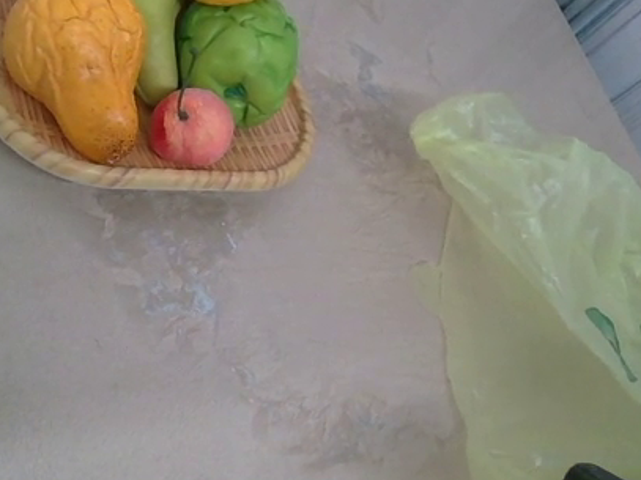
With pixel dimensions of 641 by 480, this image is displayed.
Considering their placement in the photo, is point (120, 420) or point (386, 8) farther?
point (386, 8)

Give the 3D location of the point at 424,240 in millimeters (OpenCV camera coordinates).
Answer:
(72, 1, 440)

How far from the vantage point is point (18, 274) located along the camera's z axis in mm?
267

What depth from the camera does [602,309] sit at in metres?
0.412

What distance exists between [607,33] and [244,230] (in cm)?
65.1

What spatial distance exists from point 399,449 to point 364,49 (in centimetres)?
32.1

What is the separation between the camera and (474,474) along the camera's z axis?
1.191 ft

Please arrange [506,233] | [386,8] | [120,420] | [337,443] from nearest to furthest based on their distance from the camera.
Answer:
[120,420] → [337,443] → [506,233] → [386,8]

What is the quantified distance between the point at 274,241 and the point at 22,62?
16.4 centimetres

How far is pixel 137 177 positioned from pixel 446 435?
231 millimetres

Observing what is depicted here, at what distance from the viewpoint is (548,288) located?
1.225ft

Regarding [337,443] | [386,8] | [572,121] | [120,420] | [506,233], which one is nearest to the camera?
[120,420]

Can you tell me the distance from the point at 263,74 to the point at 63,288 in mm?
152

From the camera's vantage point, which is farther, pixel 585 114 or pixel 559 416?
pixel 585 114

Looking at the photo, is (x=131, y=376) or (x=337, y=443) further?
(x=337, y=443)

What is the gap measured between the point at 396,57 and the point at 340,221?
7.83 inches

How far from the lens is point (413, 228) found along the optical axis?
0.439m

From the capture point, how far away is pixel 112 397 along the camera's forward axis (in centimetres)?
26.5

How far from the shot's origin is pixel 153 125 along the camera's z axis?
316 millimetres

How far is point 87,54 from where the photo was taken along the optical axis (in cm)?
26.8

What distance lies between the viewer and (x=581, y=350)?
39.1cm

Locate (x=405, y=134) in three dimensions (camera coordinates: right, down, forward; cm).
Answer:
(6.4, -8.0, 48.9)

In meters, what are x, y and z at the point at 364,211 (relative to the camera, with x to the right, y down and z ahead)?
(0.029, -0.019, 0.421)
